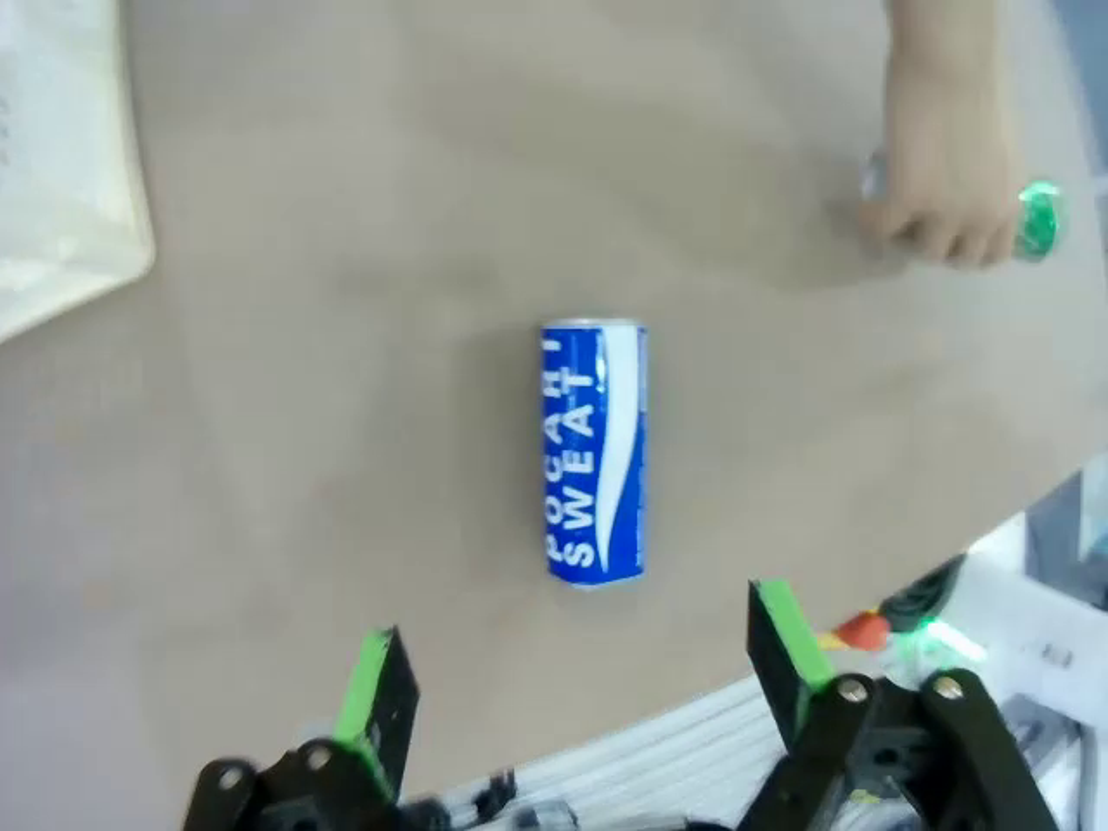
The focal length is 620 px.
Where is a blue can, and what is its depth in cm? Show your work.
Position in the image: (592, 450)
Endpoints: (594, 319), (594, 586)
Size in the image = 586 − 319 = 267 px
True size ≈ 13.1 cm
Depth = focal length × true size / size in the image = 620 × 13.1 / 267 = 30.4 cm
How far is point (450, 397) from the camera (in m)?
0.327
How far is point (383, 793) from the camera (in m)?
0.084
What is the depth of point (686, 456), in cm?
37.2
